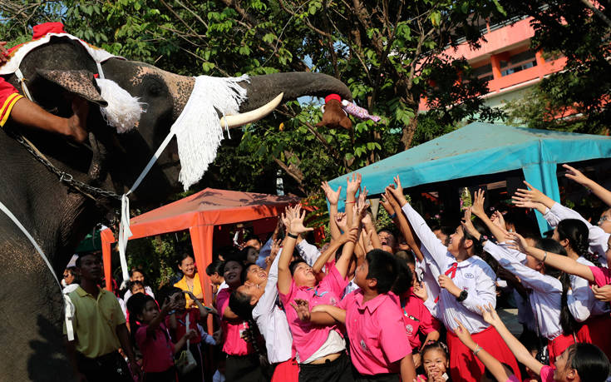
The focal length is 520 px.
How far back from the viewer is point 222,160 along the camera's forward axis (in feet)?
49.6

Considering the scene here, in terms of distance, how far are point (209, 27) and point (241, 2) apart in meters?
1.21

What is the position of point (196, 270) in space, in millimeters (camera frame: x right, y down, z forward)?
(-1969, 1428, 9336)

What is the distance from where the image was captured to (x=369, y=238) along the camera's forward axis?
500cm

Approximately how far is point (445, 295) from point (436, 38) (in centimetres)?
619

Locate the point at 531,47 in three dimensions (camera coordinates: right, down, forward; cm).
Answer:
(505, -321, 1152)

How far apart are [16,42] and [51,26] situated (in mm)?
5152

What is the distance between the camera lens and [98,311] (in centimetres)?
493

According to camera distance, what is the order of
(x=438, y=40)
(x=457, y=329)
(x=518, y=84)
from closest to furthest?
(x=457, y=329) < (x=438, y=40) < (x=518, y=84)

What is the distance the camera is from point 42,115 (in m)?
2.32

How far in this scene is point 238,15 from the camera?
8.66 m

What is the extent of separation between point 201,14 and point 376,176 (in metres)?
4.68

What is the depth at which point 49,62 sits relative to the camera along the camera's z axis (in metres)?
2.48

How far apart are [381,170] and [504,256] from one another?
297 cm

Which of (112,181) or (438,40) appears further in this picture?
(438,40)

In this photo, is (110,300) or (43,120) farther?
(110,300)

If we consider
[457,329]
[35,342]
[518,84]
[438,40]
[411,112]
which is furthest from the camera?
[518,84]

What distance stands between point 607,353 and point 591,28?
308 inches

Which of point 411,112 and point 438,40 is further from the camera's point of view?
point 438,40

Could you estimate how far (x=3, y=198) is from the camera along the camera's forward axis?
89.5 inches

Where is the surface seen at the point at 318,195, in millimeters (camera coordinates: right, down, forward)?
(226, 85, 8789)

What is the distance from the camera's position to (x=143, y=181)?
2.69 metres

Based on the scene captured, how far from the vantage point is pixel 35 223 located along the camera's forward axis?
7.74 feet
